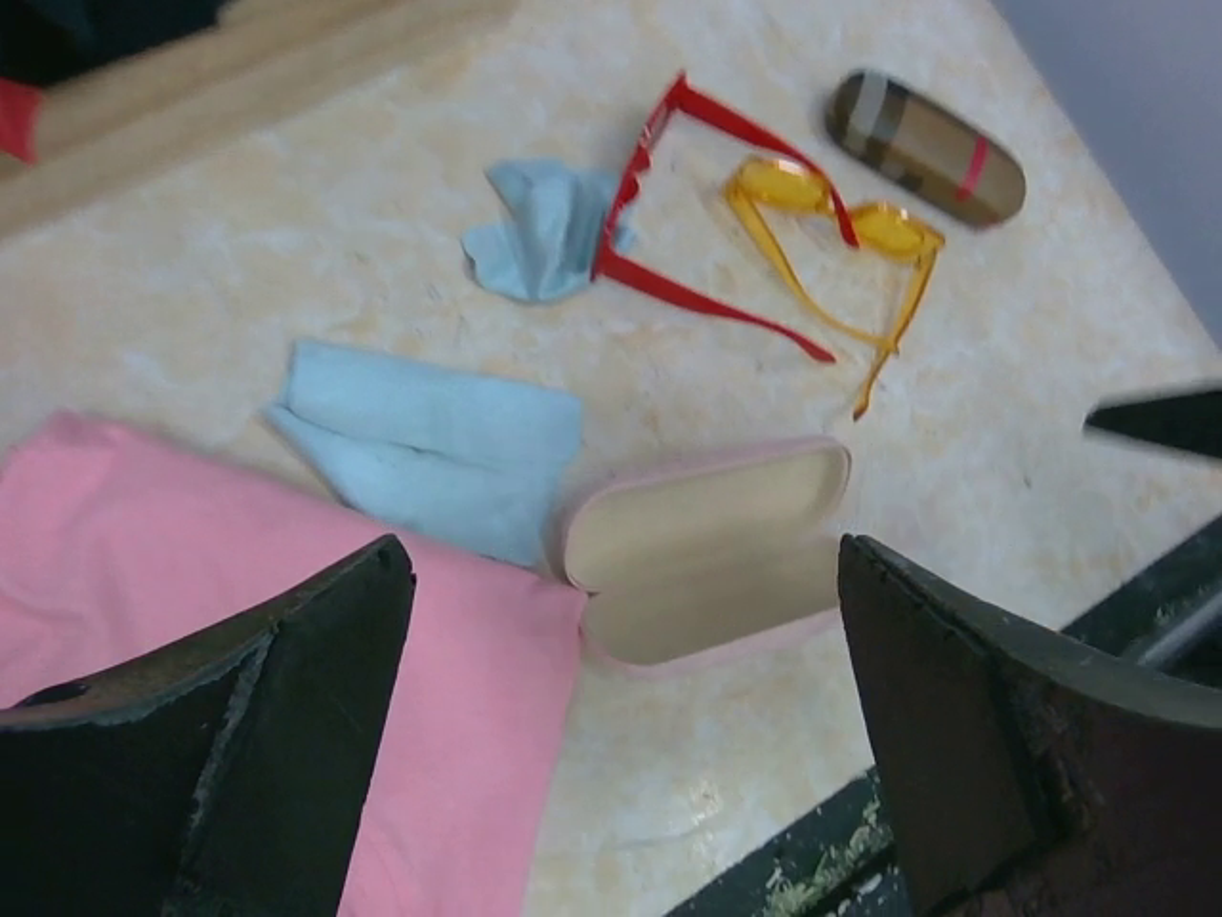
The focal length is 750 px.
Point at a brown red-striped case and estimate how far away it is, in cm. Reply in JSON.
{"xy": [892, 128], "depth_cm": 50.4}
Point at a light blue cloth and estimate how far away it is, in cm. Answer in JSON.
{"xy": [455, 457], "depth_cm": 35.3}
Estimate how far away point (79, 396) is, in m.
0.31
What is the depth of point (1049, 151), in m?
0.62
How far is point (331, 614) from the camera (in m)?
0.11
